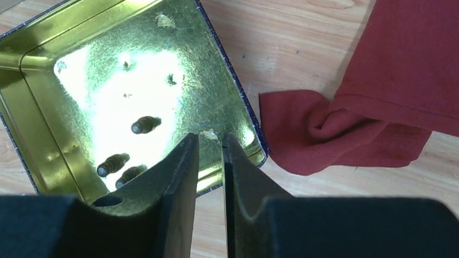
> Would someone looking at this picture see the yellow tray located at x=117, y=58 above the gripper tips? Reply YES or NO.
YES
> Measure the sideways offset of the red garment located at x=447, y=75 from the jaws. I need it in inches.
6.0 inches to the right
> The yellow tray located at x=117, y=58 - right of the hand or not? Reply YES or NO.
NO
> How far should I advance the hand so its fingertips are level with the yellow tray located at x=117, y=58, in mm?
130 millimetres
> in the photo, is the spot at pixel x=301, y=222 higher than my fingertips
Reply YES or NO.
NO
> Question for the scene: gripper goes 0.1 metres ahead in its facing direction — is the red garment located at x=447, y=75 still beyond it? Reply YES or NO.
NO
